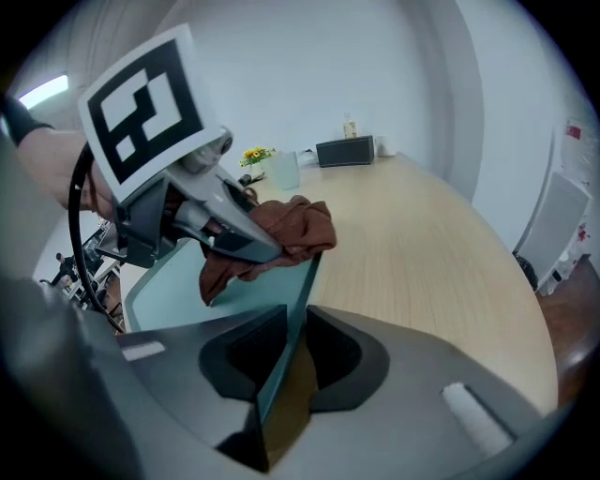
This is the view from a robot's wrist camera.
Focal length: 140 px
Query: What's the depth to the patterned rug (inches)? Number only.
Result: No patterned rug in this image
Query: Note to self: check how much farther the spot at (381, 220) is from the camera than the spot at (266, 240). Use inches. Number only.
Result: 2.2
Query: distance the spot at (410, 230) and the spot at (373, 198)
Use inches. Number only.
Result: 4.3
